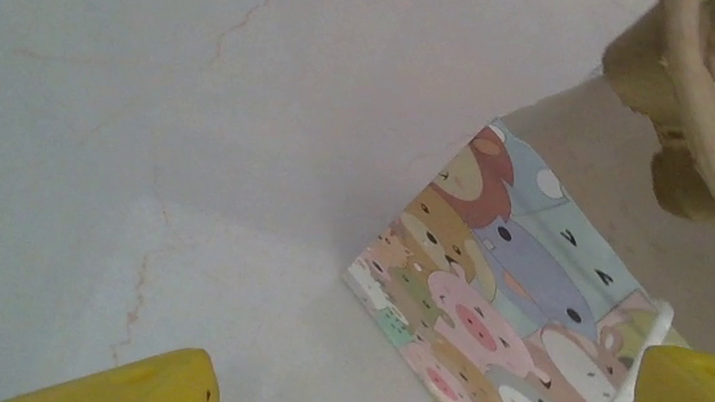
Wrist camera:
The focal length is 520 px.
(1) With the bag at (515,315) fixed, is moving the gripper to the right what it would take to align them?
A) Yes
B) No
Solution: A
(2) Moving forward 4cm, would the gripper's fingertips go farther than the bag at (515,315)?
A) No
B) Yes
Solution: A
